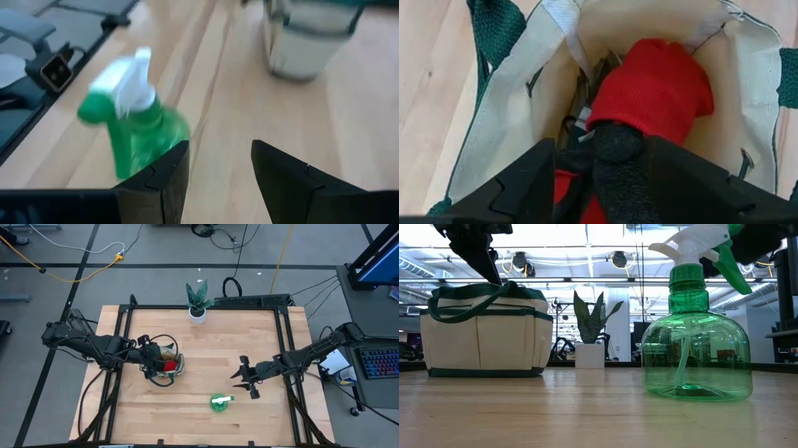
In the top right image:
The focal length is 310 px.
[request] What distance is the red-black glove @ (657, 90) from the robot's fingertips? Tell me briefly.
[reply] About 2.1 in from the red-black glove @ (657, 90).
